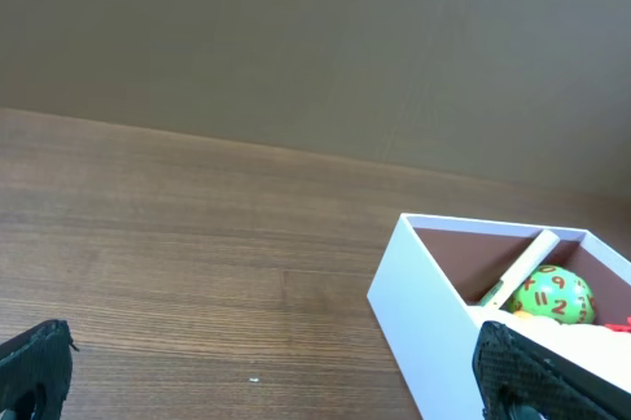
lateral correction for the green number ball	Right.
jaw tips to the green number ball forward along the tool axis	20.1 cm.
